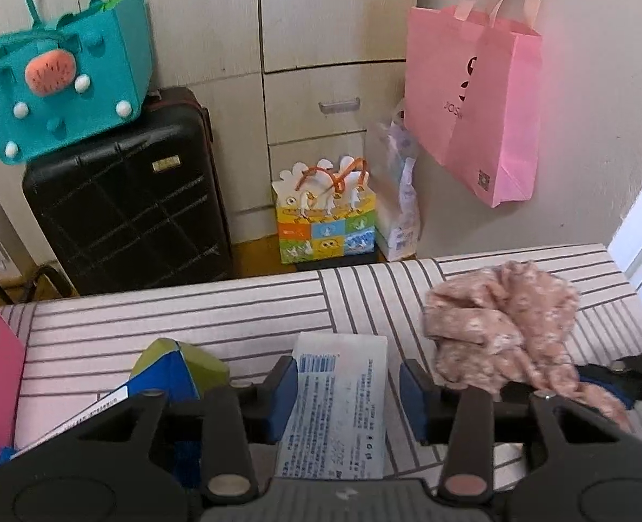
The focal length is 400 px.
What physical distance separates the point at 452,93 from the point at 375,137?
351mm

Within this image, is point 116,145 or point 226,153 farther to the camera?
point 226,153

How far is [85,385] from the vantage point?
7.07 inches

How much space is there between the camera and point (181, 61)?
0.722 m

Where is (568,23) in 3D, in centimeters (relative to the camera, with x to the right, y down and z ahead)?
(32.2, -32.1, 39.3)

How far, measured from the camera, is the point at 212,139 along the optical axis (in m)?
0.883

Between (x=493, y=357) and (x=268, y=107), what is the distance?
32.85 inches

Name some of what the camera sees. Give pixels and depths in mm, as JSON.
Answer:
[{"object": "small colourful gift bag", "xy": [326, 216], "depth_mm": 975}, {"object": "pink shopping bag", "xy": [475, 97], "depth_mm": 538}]

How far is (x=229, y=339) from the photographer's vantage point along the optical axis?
203mm

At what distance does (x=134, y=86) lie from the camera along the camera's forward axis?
1.831 feet

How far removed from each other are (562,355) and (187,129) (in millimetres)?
644

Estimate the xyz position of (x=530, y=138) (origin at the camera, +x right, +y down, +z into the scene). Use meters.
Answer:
(0.294, -0.177, 0.499)

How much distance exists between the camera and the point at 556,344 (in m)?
0.151

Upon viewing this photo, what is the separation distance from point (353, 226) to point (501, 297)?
0.846 m

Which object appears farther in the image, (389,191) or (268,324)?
(389,191)

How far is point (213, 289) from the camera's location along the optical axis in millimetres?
225

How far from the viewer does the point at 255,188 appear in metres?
1.022

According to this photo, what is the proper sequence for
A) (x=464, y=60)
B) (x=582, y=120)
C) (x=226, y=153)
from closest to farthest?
(x=582, y=120) → (x=464, y=60) → (x=226, y=153)
